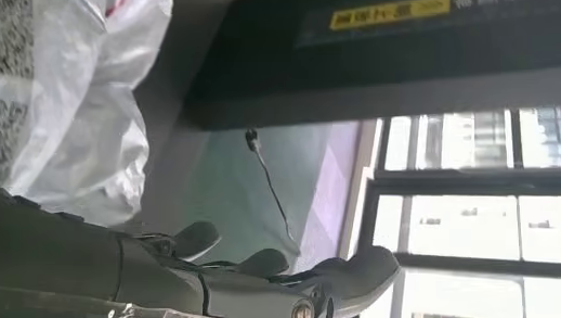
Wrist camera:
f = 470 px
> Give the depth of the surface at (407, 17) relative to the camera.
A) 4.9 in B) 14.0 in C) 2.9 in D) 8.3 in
B
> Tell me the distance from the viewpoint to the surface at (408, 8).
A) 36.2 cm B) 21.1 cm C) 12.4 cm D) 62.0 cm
A
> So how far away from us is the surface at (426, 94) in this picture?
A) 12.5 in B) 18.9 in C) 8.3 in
A
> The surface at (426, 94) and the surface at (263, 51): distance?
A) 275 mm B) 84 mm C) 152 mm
C
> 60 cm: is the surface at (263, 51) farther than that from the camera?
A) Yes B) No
B
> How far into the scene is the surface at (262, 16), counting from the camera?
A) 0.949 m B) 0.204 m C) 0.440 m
C
